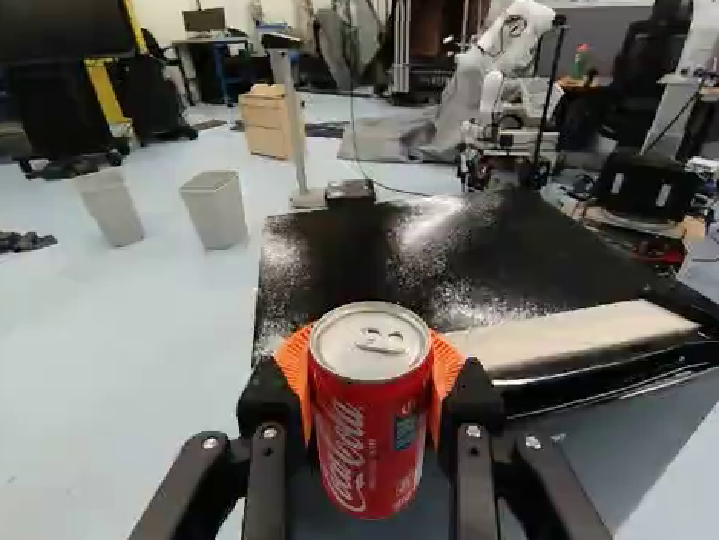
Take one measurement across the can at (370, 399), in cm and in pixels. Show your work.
True size ≈ 11.3 cm
Edge pixels: (370, 301), (370, 517)
Size in the image = 517 − 301 = 216 px
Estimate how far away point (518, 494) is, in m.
0.116
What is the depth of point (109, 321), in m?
1.628
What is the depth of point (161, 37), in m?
5.693
